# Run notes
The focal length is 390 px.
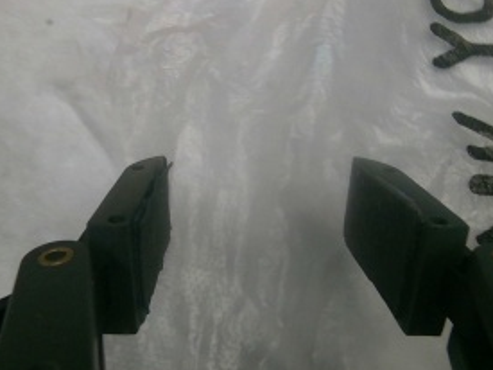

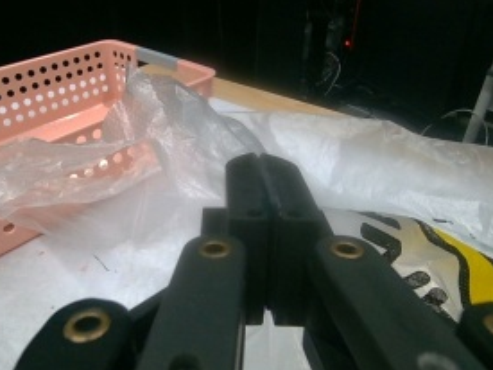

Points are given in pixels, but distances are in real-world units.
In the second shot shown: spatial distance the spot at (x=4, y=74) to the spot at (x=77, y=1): 884 millimetres
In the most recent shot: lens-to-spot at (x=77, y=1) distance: 1158 millimetres
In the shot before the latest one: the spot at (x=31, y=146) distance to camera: 118 millimetres
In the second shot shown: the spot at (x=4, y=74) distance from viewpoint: 431 millimetres
